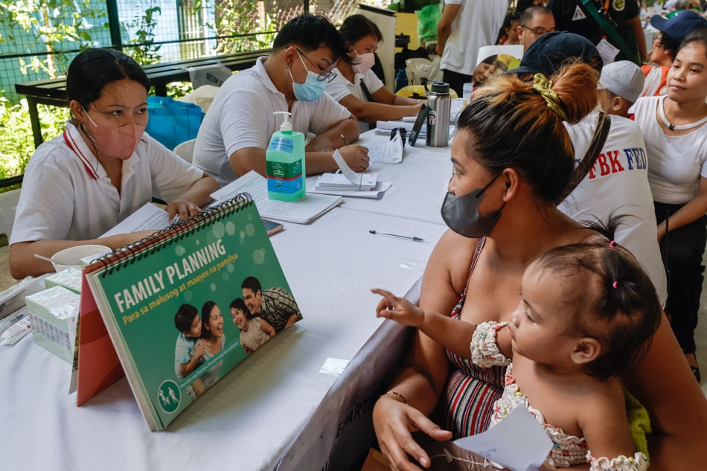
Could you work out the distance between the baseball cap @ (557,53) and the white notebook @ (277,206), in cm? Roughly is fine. Looks like 80 centimetres.
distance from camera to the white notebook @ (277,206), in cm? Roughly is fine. Estimated at 178 centimetres.
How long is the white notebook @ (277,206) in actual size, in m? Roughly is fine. Looks like 0.31 metres.
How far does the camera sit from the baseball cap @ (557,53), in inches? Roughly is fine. About 73 inches from the camera.
